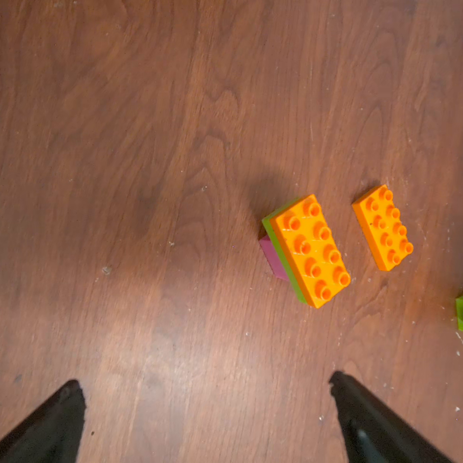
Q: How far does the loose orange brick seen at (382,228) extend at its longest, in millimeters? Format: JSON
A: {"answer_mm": 64}
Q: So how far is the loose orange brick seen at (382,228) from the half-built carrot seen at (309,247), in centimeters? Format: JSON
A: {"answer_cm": 9.7}
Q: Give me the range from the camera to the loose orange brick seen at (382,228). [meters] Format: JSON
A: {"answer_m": 0.215}
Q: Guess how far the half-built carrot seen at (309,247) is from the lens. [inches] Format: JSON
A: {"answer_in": 6.4}
